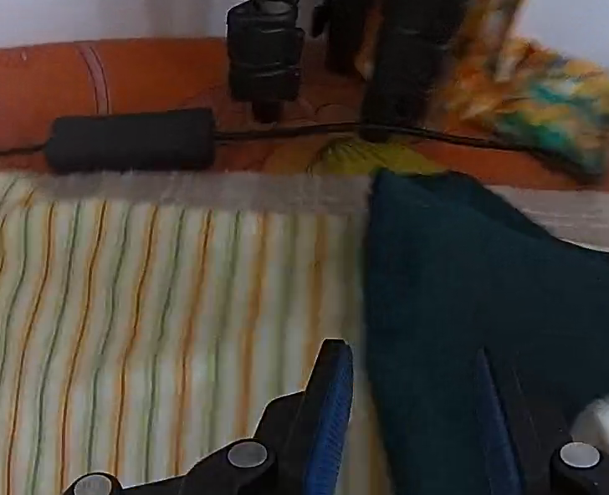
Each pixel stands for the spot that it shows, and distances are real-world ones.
Between the spot at <249, 419> and the spot at <372, 322>, the distance is 4.2 cm.
Between the spot at <447, 237> and the spot at <260, 253>, the distance is 5.4 cm.
Between the spot at <80, 474> and the spot at <319, 492>, the distance is 7.6 cm.
The scene depth at the spot at <339, 266> is 14.8 cm.
The scene depth at the spot at <447, 237> is 14.4 cm.
The spot at <249, 419> appears at a camera distance of 12.6 cm.
